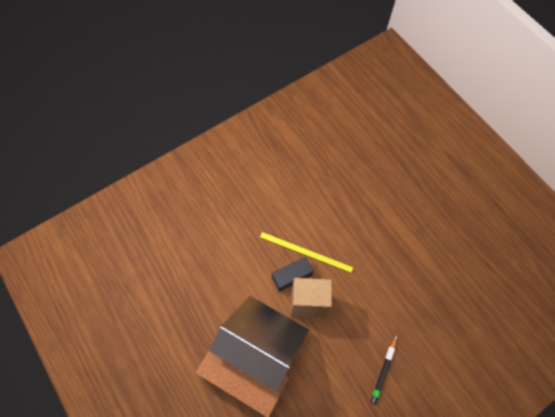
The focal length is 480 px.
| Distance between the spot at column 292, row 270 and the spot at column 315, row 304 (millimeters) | 105 |
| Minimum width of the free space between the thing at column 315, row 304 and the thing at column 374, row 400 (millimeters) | 119 |
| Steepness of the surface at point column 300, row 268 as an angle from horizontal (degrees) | 1 |
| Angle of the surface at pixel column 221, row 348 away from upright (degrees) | 52 |
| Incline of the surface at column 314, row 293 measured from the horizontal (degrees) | 0 |
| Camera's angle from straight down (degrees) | 23 |
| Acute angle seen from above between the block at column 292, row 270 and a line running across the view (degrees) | 27 |
